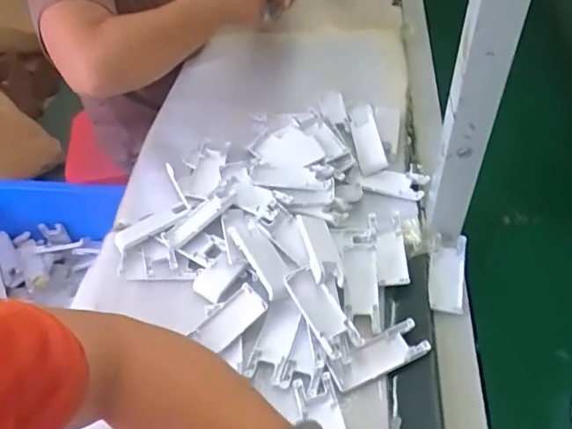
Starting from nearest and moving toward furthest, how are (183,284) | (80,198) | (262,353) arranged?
(262,353) → (183,284) → (80,198)

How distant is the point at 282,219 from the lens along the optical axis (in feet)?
1.998

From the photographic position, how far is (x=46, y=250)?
907 mm

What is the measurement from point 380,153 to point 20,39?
1.525 metres

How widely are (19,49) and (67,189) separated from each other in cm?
121.5

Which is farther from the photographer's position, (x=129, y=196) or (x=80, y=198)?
(x=80, y=198)

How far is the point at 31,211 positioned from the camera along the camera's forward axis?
864 mm

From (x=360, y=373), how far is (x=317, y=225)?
186mm

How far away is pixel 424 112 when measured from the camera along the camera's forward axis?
2.561ft

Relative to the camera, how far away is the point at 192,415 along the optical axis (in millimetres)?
284

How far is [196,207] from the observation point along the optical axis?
647 millimetres

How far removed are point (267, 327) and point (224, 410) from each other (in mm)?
272

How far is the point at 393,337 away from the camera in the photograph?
1.789 ft

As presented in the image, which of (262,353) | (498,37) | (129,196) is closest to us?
(498,37)

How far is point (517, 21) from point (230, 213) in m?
0.370

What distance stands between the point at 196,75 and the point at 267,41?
171mm

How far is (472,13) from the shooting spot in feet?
1.465

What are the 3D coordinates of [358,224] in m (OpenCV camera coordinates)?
(0.092, 0.013, 0.642)

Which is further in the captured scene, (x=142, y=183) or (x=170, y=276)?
(x=142, y=183)

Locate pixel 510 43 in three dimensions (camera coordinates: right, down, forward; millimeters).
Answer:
(196, -149, 444)

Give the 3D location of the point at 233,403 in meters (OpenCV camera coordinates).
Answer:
(-0.030, 0.108, 0.290)

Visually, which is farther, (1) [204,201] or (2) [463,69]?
(1) [204,201]

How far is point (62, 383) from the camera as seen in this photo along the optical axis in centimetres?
25.3
